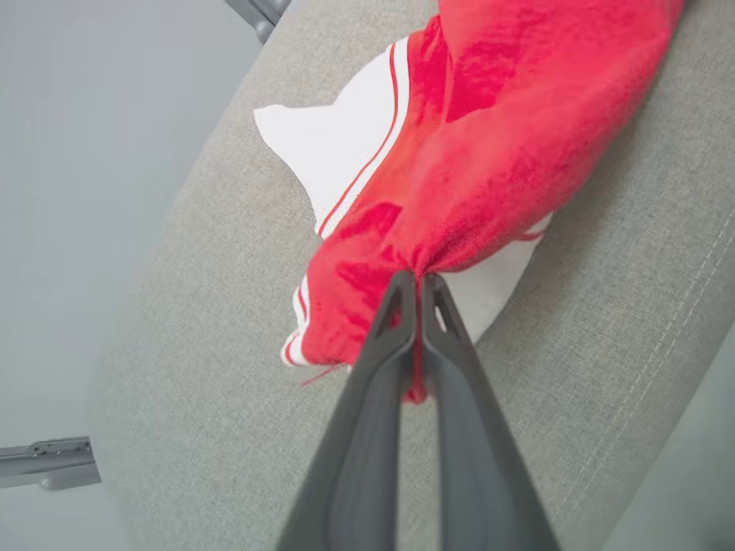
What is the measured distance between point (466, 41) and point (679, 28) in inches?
5.24

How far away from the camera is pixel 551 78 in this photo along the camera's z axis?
0.190m

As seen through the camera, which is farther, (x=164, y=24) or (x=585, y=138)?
(x=164, y=24)

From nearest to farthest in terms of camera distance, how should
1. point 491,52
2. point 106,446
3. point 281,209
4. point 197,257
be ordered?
point 491,52
point 281,209
point 197,257
point 106,446

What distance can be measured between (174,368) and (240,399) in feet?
0.317

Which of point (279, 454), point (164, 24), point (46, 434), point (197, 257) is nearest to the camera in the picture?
point (279, 454)

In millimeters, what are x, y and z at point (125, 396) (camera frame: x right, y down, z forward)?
(-249, 126, 411)

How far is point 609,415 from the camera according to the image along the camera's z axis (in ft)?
0.646

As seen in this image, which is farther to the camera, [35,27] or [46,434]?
[46,434]

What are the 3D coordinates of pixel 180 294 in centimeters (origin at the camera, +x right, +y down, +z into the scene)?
(-18.1, 1.8, 38.4)

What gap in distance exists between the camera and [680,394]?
0.192 meters

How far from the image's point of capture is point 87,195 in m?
0.686

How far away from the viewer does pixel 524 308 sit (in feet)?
0.706

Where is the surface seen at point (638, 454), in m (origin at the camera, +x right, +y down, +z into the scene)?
(0.154, 0.103, 0.197)

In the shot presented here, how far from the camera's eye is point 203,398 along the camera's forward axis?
33.2 centimetres

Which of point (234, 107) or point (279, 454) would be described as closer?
point (279, 454)

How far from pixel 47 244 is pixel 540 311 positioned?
0.808 meters

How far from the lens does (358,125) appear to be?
0.924 ft

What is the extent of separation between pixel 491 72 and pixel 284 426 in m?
0.271

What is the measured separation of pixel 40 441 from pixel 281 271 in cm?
88.4

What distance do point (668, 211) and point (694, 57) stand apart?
9.7 centimetres

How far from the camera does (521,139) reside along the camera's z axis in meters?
0.157

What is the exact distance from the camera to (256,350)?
1.007ft
